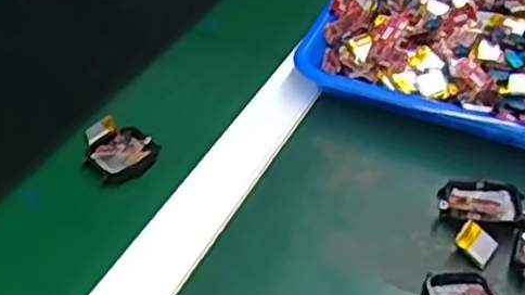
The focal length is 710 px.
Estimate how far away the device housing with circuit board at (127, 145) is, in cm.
49.9
